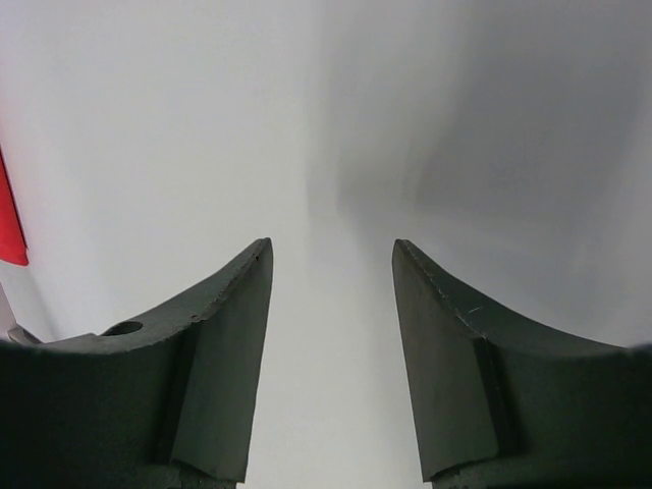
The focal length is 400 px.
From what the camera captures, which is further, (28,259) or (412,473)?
(28,259)

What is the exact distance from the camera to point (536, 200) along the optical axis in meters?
0.137

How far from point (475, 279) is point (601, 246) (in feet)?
0.144

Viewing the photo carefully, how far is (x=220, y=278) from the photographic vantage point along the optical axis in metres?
0.107

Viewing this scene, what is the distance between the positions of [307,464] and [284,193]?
6.65 inches

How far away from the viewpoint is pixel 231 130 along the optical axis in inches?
8.58

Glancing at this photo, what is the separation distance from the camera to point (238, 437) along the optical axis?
10.6 cm

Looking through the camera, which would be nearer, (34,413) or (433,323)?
(34,413)

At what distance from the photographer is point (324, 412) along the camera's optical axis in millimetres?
227

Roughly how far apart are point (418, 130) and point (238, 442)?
4.88 inches

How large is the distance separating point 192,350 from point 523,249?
0.120 metres

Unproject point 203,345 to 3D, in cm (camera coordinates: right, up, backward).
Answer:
(-2.5, -1.9, -7.7)

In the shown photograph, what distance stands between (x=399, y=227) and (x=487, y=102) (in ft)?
0.193

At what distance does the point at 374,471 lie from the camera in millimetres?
215

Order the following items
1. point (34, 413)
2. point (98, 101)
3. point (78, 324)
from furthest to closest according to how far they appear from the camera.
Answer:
point (78, 324), point (98, 101), point (34, 413)

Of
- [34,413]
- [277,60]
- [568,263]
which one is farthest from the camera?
[277,60]

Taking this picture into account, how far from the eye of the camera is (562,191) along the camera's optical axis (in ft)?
0.431

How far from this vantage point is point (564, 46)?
0.399 ft

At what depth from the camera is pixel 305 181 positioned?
196 mm

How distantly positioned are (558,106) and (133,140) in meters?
0.259

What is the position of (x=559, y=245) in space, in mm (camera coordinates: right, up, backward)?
(79, 1, -136)

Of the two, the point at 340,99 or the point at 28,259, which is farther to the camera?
the point at 28,259

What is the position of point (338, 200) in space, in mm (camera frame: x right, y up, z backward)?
(4, 22, -186)
